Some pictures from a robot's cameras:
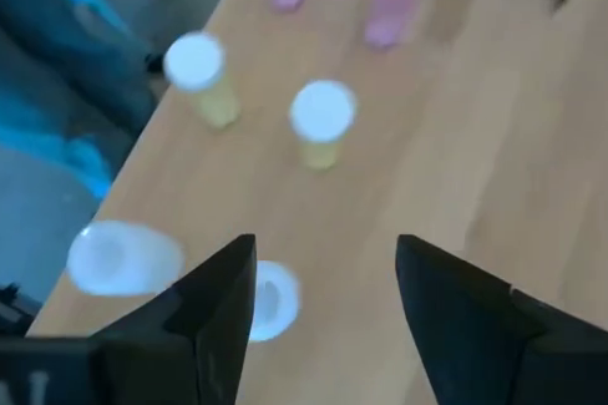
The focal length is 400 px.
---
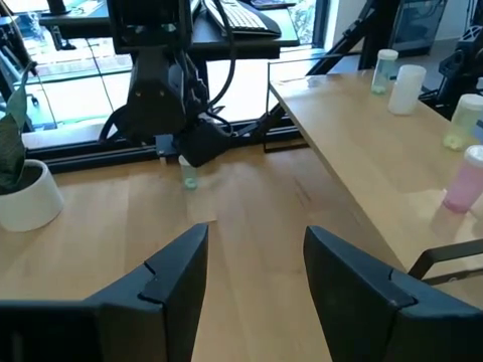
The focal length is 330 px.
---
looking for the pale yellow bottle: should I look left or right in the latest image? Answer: right
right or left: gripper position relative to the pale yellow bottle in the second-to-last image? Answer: right
